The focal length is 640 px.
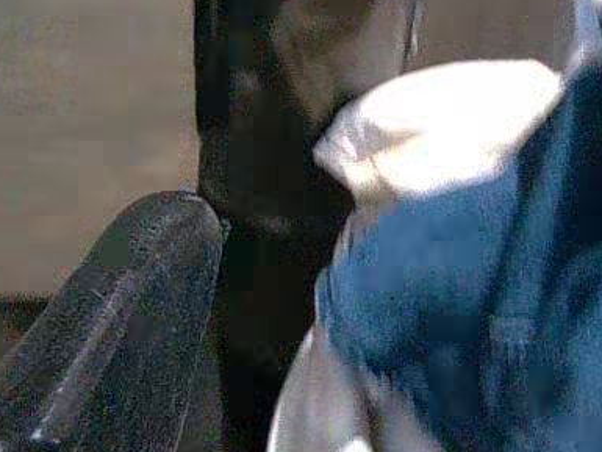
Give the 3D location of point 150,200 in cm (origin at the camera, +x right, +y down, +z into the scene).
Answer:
(-2.1, -0.4, 9.3)

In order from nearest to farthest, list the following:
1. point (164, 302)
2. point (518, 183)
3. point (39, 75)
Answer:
point (164, 302)
point (518, 183)
point (39, 75)

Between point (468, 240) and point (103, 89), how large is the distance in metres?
0.185

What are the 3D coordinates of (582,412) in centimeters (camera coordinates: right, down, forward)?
(7.2, 4.8, 15.7)

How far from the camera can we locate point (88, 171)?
1.087ft

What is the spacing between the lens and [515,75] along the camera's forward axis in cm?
33.7

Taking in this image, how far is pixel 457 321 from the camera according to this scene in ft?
0.695

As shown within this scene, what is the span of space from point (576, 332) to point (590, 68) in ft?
0.279

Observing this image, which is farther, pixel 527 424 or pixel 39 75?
pixel 39 75

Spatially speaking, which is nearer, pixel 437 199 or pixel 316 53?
pixel 437 199

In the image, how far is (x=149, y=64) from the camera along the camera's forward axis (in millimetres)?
298

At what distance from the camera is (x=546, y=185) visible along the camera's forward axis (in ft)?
0.628

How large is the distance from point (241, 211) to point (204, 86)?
10.3 centimetres

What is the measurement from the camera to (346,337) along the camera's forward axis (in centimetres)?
23.0

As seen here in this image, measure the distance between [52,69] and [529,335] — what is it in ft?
0.762

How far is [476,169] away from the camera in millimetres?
244

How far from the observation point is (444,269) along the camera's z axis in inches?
8.46

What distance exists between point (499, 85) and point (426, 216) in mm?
142

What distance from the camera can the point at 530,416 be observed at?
163 mm

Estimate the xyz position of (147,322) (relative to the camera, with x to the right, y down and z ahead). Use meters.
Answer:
(-0.017, 0.011, 0.075)

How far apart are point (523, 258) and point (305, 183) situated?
0.707 ft

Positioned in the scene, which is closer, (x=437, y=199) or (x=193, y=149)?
(x=437, y=199)

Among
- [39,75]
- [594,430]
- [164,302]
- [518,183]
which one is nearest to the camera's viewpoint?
[164,302]
